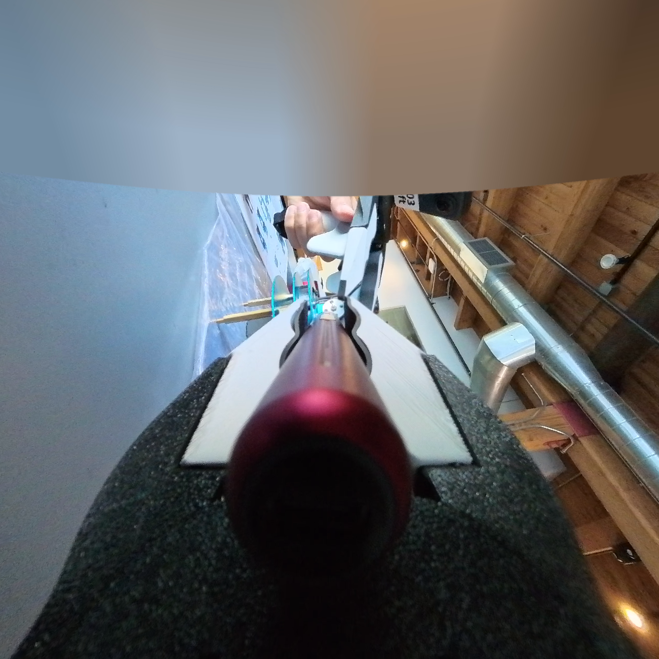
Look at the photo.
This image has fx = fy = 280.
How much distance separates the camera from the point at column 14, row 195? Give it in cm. It's about 8.6 cm away.
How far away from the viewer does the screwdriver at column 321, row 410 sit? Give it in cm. It's 4.3 cm away.
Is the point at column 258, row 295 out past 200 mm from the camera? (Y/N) Y.
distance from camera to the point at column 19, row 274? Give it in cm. Looks like 8.3 cm.
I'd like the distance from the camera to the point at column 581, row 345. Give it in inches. 118.5 in.
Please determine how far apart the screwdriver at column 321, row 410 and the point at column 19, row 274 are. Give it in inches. Roughly 4.1 in in a straight line.
